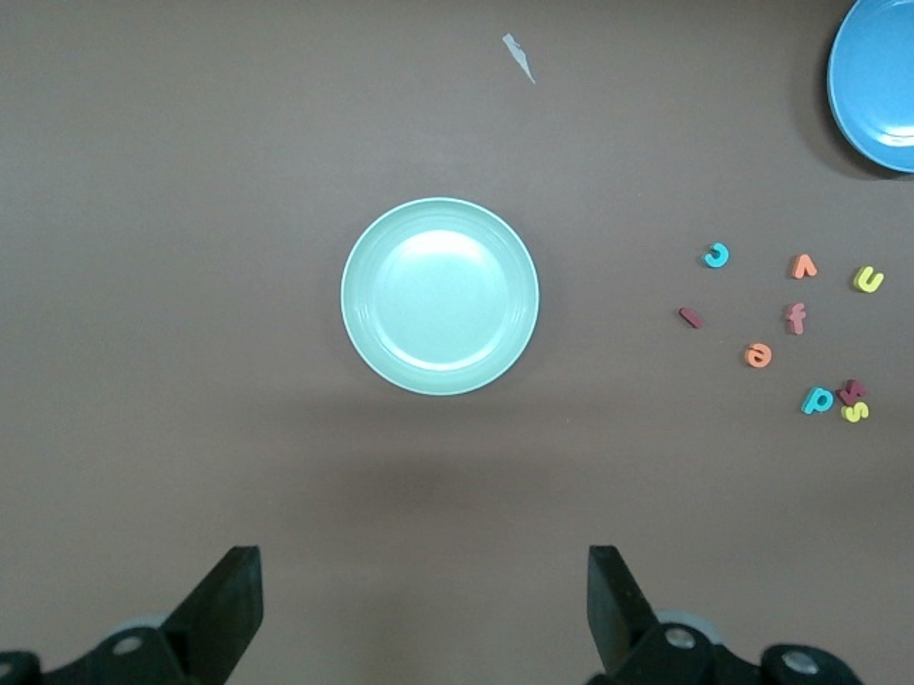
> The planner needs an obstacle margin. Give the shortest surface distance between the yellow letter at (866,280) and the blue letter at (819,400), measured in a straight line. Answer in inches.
4.4 inches
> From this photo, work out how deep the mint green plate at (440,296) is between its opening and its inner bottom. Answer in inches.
0.7 inches
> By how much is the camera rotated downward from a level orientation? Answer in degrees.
83 deg
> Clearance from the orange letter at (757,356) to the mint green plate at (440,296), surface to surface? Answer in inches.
9.2 inches
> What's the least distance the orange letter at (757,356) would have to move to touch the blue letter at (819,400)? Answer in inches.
2.3 inches
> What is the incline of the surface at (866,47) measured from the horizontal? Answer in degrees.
9 deg
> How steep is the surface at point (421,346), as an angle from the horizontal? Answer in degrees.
1 deg
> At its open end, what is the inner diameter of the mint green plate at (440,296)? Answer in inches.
7.3 inches
